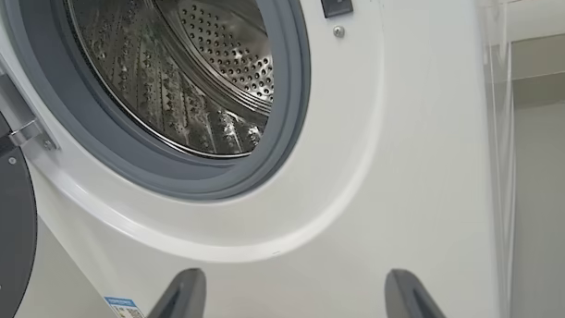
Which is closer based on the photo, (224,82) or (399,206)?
(399,206)

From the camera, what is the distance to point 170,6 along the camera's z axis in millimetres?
690

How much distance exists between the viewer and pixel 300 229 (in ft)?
1.480

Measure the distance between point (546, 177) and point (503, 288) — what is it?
17.35 inches

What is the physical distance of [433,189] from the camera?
35.0 cm

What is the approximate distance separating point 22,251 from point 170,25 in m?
0.391

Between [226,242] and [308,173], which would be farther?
[226,242]

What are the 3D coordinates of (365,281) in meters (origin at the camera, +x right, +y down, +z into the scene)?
(0.081, 0.120, 0.434)

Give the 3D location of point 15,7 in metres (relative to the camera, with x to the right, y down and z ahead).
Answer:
(-0.249, -0.140, 0.428)

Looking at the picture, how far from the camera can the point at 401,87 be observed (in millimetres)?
317

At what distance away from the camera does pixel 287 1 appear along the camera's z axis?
335mm

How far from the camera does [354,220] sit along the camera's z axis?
0.398 m

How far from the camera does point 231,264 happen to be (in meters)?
0.500

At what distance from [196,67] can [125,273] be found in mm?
330

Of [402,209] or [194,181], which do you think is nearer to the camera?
[402,209]

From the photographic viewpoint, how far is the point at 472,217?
13.74 inches

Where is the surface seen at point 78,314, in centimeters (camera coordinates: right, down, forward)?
(-39.4, 29.9, 83.4)

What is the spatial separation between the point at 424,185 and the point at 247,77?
419 millimetres

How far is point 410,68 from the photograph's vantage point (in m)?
0.308

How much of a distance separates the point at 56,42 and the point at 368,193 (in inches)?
13.98

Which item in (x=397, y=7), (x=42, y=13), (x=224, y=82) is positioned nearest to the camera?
(x=397, y=7)

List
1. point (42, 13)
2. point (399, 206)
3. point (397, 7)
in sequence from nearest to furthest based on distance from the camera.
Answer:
point (397, 7), point (399, 206), point (42, 13)

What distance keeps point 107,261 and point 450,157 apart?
467 mm
